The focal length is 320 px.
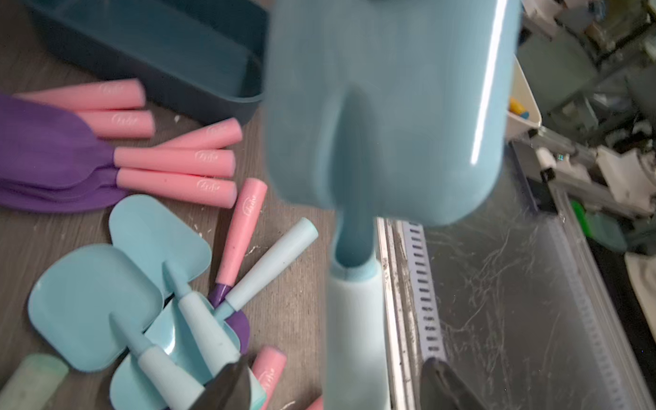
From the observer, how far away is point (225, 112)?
0.346 m

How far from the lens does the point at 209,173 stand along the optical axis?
1.022 ft

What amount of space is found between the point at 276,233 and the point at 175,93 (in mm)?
173

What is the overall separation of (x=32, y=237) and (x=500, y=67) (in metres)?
0.333

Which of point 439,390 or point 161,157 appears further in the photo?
point 161,157

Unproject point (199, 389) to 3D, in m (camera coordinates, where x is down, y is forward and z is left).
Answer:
(0.124, 0.229, 0.092)

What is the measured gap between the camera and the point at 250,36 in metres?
0.435

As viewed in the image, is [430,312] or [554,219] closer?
[430,312]

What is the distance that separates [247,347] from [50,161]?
21.6 centimetres

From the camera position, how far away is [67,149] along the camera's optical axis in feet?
0.880

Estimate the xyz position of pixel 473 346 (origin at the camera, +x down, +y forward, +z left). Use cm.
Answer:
(17.1, 41.0, -18.8)

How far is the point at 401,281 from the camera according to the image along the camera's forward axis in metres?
0.401

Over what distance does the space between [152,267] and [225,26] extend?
0.318m

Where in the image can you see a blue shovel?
(388, 100)

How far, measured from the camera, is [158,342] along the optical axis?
0.248 meters

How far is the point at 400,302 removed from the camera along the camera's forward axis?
38.8 cm

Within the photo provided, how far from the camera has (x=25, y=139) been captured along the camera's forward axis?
252 mm

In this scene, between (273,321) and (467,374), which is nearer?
(273,321)
